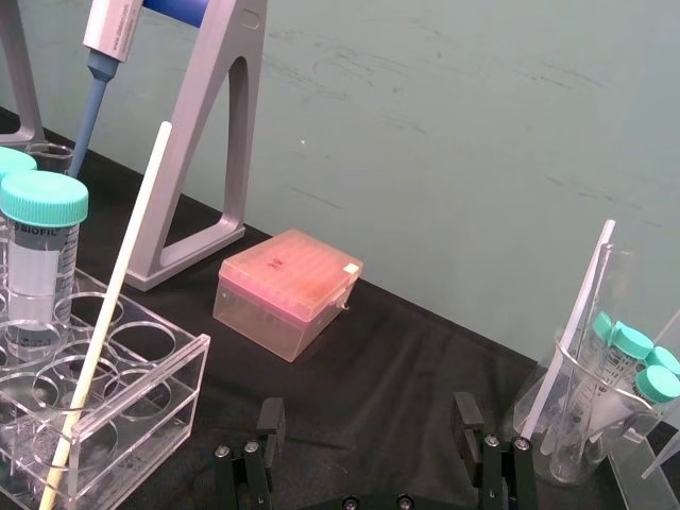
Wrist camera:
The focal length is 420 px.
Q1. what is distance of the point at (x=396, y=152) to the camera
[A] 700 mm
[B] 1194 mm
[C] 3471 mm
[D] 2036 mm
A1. [A]

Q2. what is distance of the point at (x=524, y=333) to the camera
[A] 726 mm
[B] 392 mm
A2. [A]

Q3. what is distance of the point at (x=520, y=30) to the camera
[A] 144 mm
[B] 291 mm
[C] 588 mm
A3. [C]

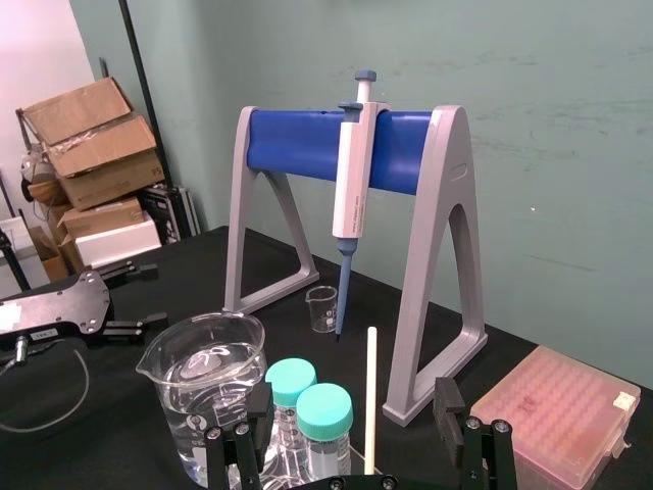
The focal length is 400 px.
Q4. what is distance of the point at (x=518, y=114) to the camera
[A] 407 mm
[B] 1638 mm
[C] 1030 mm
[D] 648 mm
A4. [D]

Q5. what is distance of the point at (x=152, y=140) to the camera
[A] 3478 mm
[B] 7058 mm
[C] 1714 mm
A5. [C]

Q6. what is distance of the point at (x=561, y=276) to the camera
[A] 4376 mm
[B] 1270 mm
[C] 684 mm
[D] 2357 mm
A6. [C]

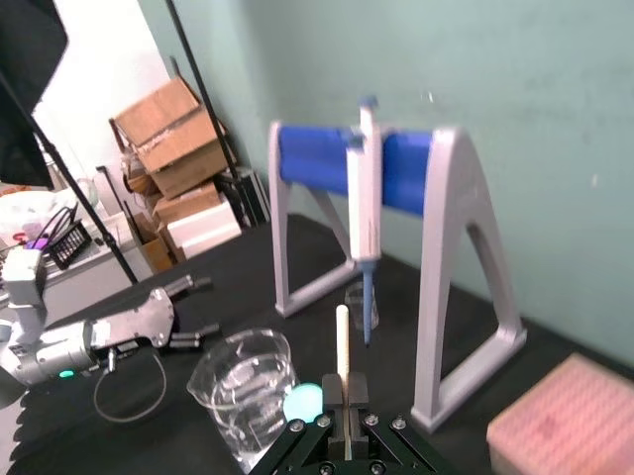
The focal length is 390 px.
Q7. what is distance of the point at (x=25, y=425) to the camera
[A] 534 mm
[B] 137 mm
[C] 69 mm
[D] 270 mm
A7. [A]

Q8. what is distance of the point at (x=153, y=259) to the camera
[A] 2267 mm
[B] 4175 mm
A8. [A]

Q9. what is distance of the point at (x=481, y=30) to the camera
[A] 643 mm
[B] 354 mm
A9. [A]

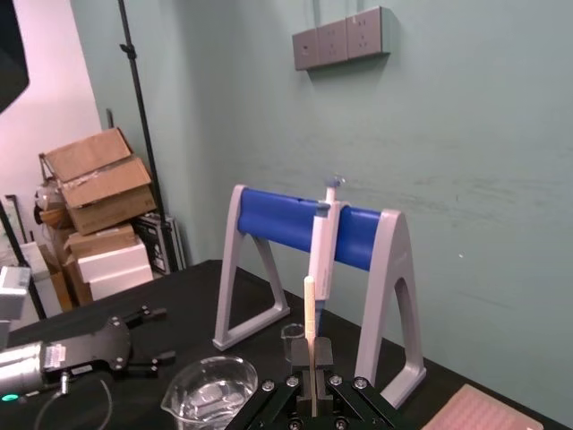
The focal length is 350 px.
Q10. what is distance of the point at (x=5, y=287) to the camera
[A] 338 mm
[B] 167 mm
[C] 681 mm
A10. [A]

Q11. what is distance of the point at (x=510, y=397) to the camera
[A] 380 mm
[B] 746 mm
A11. [B]

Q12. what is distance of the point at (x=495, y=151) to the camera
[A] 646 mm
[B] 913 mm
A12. [A]

